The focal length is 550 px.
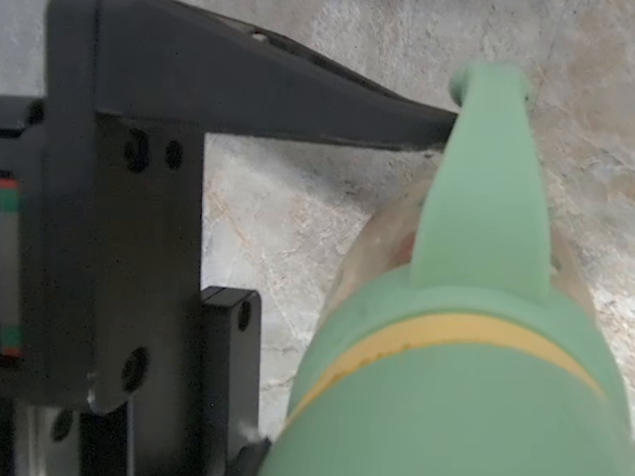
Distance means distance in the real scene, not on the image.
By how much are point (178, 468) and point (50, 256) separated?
2.70 inches

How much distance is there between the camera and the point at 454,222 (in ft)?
0.30

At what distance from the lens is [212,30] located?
0.10 meters

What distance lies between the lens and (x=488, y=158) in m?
0.09

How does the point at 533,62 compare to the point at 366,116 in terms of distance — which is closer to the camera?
the point at 366,116

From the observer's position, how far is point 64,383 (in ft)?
0.39

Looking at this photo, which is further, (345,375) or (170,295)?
(170,295)

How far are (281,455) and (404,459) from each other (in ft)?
0.06

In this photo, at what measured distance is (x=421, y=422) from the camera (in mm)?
67

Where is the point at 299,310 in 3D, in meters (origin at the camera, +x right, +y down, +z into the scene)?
(-0.005, 0.027, 0.244)

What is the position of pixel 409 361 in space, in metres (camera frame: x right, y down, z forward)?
(0.013, 0.015, 0.076)

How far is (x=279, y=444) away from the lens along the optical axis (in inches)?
3.16

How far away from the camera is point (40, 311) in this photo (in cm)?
11.7

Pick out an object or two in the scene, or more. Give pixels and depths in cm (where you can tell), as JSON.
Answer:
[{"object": "handle", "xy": [487, 179], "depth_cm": 9.1}, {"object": "yellow ring", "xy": [398, 339]}]

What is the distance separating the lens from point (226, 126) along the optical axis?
0.346 feet

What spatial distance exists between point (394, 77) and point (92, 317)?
4.57 inches

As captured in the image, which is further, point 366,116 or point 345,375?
point 366,116

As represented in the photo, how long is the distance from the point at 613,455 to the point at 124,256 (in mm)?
93
